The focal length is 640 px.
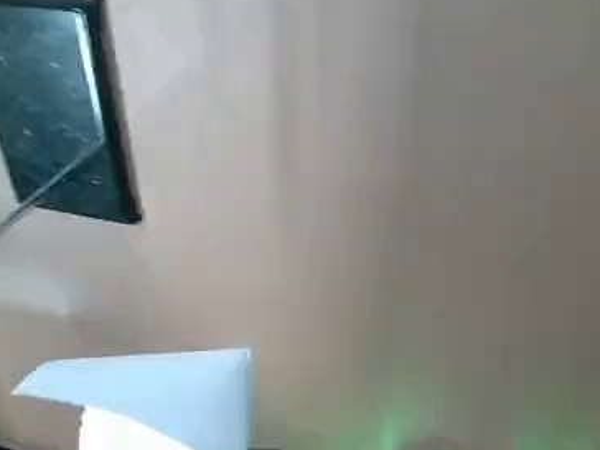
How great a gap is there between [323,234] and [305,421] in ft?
0.840

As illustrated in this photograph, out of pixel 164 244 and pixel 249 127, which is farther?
pixel 164 244

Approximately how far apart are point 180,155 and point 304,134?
0.379ft

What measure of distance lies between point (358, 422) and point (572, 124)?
384 millimetres

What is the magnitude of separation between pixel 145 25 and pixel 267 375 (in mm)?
369

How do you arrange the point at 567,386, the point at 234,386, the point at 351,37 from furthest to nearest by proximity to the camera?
1. the point at 567,386
2. the point at 351,37
3. the point at 234,386

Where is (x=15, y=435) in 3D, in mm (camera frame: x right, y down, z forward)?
(-424, 315, 925)

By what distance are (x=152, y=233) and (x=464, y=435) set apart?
36.8 cm

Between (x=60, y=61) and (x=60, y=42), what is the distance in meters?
0.017

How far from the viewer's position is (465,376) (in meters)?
0.588

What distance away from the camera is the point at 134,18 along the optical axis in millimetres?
489

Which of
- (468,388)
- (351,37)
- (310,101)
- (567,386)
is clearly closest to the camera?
(351,37)

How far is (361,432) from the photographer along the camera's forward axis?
26.64 inches

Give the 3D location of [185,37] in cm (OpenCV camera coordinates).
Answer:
(-8.6, -14.1, 48.5)

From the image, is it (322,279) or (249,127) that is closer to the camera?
(249,127)

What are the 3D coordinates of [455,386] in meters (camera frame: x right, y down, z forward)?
(0.147, 0.153, 0.598)

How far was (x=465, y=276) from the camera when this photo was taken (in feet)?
1.728

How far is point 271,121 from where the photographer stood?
0.502 m

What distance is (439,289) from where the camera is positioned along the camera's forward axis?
21.35 inches

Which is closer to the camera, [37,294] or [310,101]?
[310,101]

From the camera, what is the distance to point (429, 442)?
653 mm

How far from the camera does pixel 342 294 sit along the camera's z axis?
1.895ft

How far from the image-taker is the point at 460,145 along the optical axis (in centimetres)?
46.6
